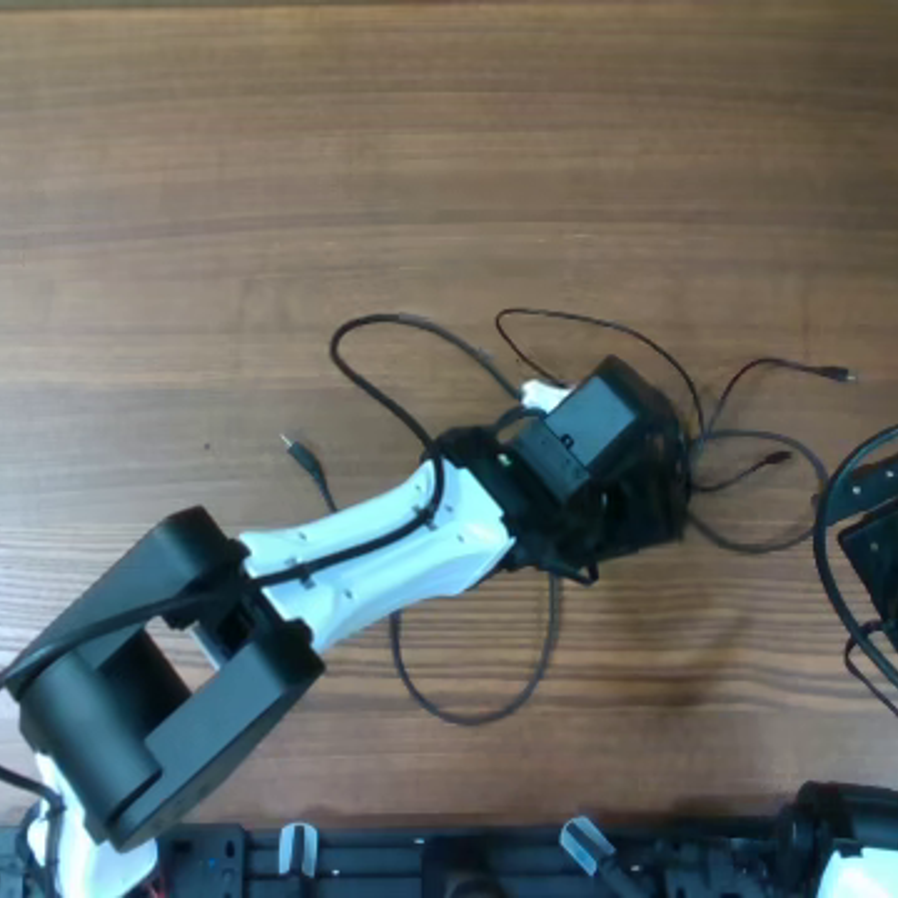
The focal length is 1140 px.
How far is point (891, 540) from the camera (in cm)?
66.5
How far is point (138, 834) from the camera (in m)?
0.46
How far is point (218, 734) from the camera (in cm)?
44.9
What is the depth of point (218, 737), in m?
0.45
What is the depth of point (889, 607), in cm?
65.1
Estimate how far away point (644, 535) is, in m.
0.76
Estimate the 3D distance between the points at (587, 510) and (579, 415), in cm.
8.9
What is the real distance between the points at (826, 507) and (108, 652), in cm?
44.4
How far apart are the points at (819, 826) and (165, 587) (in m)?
0.45
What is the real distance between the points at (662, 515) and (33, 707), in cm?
43.2
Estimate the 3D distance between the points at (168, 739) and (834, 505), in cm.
43.6
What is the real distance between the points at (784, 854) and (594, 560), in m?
0.22
